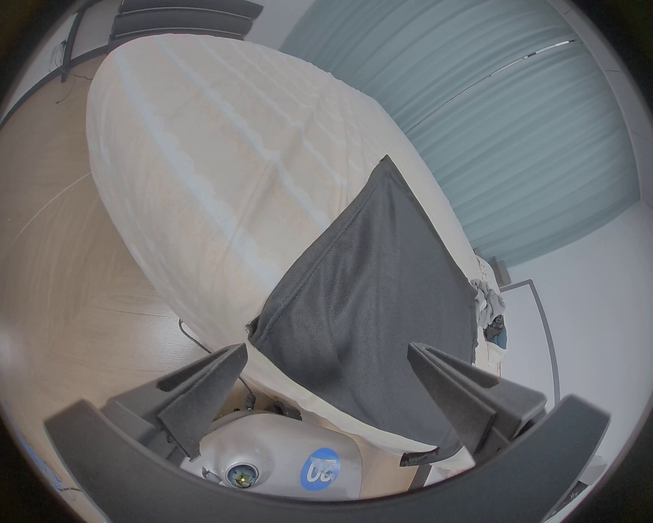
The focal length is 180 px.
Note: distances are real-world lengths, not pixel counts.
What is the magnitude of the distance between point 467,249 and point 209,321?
1297 mm

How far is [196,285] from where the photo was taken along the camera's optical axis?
11.3 centimetres

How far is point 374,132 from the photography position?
0.44 metres

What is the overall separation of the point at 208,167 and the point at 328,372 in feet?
0.61

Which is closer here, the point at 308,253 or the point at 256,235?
the point at 256,235

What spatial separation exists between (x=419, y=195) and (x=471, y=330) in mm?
459

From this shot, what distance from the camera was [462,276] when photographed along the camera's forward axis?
464mm

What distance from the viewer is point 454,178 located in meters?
1.22

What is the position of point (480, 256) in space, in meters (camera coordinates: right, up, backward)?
(1.595, 0.049, -1.443)

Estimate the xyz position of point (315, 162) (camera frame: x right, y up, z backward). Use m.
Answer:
(-0.012, 0.121, -0.197)

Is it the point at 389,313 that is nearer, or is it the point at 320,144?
the point at 389,313

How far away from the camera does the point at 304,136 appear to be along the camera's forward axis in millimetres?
202

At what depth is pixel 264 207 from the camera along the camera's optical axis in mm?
134

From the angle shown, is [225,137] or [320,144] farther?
[320,144]

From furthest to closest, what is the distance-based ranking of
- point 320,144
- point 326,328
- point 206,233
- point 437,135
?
point 437,135 → point 320,144 → point 326,328 → point 206,233

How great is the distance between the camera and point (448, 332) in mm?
291

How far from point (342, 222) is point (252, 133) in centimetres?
13.3

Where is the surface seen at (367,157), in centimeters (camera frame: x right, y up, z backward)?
(8.1, 20.3, -30.9)

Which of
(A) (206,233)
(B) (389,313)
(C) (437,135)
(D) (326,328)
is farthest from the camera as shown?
(C) (437,135)

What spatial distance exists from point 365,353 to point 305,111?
340mm

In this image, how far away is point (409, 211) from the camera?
34.1cm

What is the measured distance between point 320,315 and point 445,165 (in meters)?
1.71

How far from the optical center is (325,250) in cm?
15.5
